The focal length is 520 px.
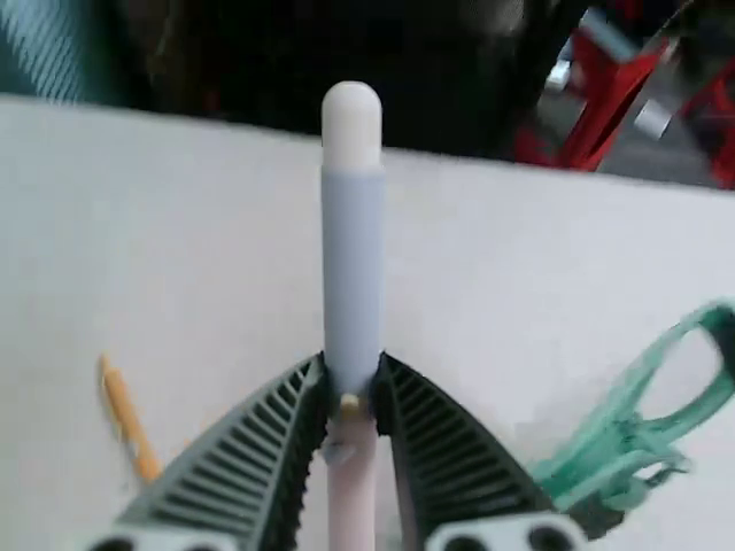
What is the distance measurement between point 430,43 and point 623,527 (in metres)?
0.602

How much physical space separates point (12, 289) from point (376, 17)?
1.704 ft

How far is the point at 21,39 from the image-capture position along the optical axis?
83.2cm

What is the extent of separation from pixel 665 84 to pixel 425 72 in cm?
148.3

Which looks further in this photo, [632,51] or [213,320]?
[632,51]

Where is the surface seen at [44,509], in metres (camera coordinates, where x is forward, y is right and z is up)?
(0.333, -0.208, -0.151)

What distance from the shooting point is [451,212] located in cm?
48.3

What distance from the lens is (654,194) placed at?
0.518 metres

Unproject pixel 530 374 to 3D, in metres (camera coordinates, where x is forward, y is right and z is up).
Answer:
(0.414, 0.129, -0.081)

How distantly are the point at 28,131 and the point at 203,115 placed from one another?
28.98 inches

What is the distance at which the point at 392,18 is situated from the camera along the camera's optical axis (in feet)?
2.208

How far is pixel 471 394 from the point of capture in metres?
0.401

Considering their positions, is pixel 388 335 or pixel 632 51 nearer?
pixel 388 335

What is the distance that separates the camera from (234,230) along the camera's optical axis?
0.450 meters

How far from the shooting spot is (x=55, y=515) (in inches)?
13.06

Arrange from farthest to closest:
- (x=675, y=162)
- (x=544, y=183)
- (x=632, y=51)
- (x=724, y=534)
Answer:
(x=675, y=162) > (x=632, y=51) > (x=544, y=183) > (x=724, y=534)

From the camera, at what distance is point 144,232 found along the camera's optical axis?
43.9 cm
